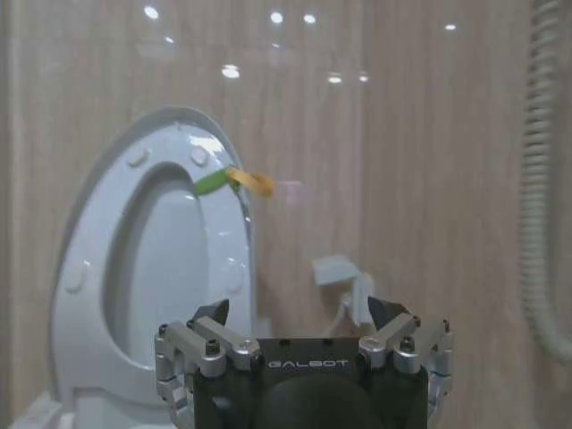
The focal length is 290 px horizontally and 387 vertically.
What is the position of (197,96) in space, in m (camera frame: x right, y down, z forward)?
(-0.279, -0.281, 0.888)

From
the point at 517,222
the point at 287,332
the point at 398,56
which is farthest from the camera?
the point at 287,332

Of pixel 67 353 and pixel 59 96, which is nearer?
pixel 67 353

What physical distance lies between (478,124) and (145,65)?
0.890 meters

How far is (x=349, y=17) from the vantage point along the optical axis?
2.974ft

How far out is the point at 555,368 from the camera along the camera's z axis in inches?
10.54

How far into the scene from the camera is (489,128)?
35.6 centimetres

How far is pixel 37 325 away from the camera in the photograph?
82.8 centimetres

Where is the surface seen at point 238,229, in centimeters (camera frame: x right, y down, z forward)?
(-10.0, 1.8, 57.5)

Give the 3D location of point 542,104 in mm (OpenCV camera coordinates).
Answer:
(199, -66, 222)

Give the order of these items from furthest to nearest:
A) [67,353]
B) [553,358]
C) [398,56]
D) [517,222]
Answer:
1. [398,56]
2. [67,353]
3. [517,222]
4. [553,358]

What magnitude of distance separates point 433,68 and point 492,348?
340 mm

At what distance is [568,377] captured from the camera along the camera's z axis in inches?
10.10

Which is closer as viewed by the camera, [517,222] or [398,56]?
[517,222]

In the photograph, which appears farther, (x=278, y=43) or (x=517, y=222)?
(x=278, y=43)

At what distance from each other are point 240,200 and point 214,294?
0.491 feet

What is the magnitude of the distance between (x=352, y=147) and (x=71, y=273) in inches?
29.98

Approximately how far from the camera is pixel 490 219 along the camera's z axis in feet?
1.157

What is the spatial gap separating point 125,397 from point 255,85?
70.1 cm

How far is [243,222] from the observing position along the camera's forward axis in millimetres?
579

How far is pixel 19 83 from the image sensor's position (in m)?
0.851

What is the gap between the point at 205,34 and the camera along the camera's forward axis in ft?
2.910

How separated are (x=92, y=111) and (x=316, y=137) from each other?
2.255 ft
